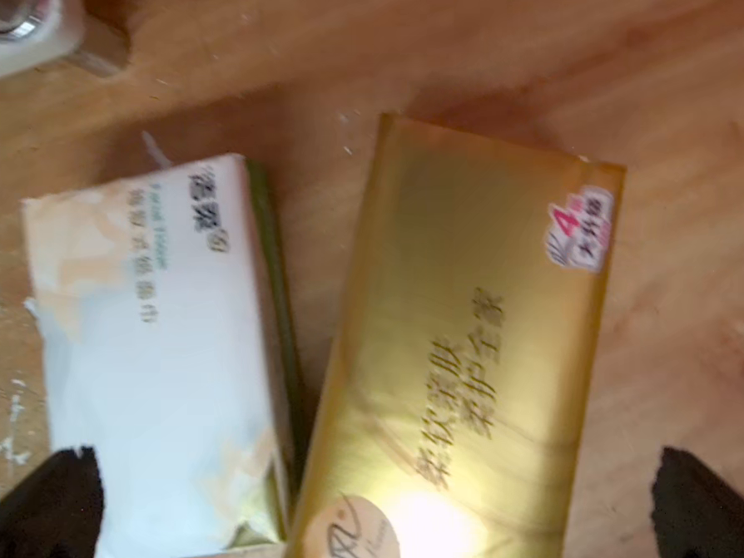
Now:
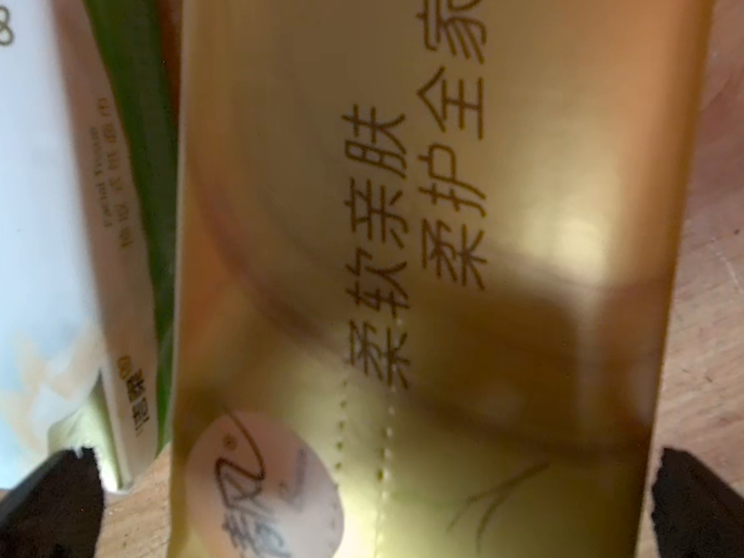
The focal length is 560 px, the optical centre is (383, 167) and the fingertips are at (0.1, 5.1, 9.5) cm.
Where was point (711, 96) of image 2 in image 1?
[612, 324]
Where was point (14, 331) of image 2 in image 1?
[219, 433]
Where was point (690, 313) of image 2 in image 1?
[600, 461]
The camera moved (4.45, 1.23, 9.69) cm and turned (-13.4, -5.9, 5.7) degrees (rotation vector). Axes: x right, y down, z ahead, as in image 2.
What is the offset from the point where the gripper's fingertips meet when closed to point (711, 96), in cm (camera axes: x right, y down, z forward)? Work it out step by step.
Same point in image 1: (612, 324)
Lens distortion: small, but non-square pixels can throw off triangulation
Depth by eye ~ 14.4 cm
Right of the camera = (x - centre x) * depth / focal length = (711 - 383) * 14.4 / 560 = 8.4 cm
Down from the camera = (y - centre y) * depth / focal length = (96 - 167) * 14.4 / 560 = -1.8 cm
From the fingertips = (right, down, depth) - fingertips = (8.4, -1.8, 14.4) - (0.1, 5.1, 9.5) = (8.3, -6.9, 4.9) cm
Between the fingers? no
